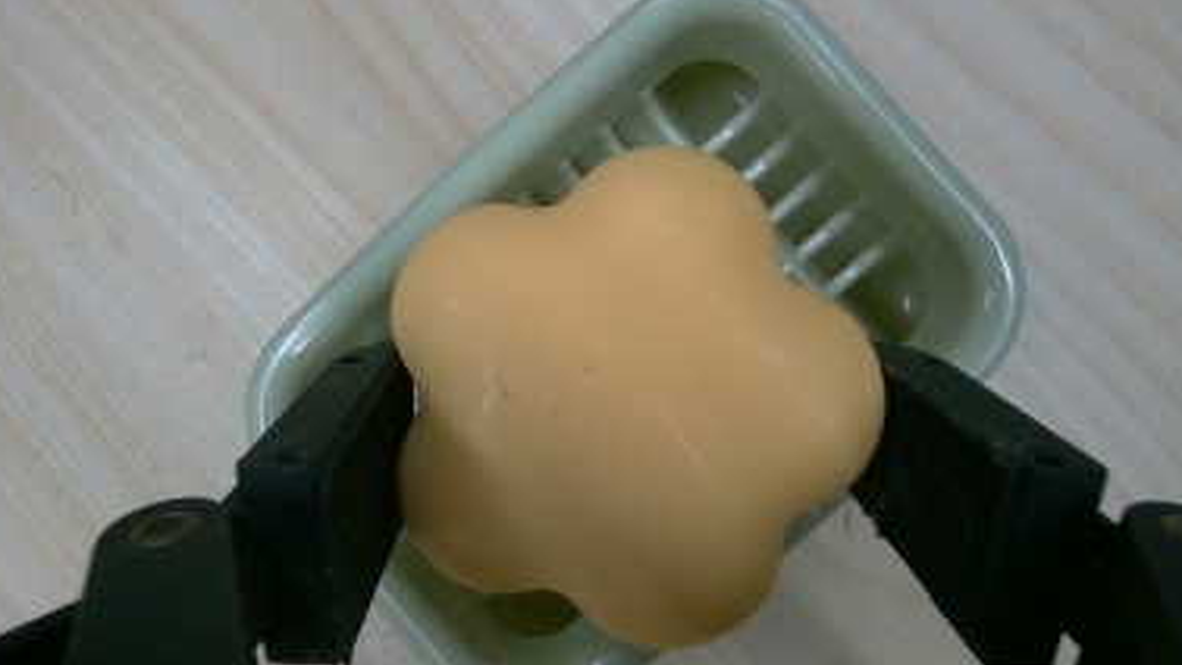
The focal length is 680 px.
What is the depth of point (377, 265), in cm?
11.6
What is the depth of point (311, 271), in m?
0.15
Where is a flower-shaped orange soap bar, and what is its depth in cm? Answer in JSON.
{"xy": [650, 390], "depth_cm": 7.1}
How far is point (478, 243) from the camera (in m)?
0.07
